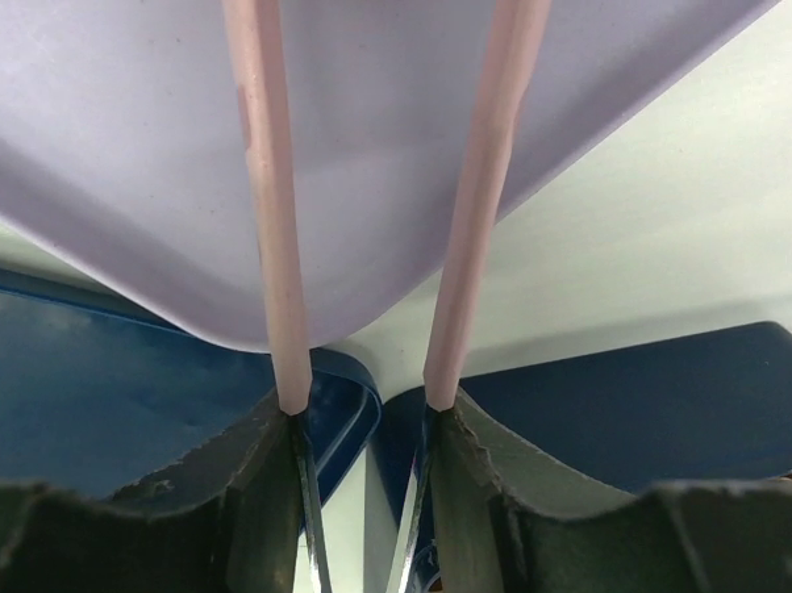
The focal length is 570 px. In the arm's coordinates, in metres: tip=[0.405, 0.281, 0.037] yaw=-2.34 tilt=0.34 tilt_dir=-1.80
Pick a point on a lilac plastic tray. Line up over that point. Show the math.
Lilac plastic tray: at (48, 104)
Going straight down, the gripper lands at: (349, 341)
Gap right in the image ≈ -0.055 m
Gap up in the image ≈ 0.070 m
Image right, in the arm's axes = (cos(yaw), sin(yaw)) = (cos(-2.34), sin(-2.34)) = (-0.696, -0.718)
Image up, in the arm's axes = (-sin(yaw), cos(yaw)) = (0.718, -0.696)
Move = gap right · image right + gap up · image up = -0.055 · (-0.696, -0.718) + 0.070 · (0.718, -0.696) = (0.089, -0.009) m
Target = tip + move = (0.405, 0.281) + (0.089, -0.009) = (0.494, 0.272) m
Distance to move = √(0.089² + (-0.009)²) = 0.089 m
Lined up before moving (within 0.02 m)? 0.089 ≥ 0.02, so no
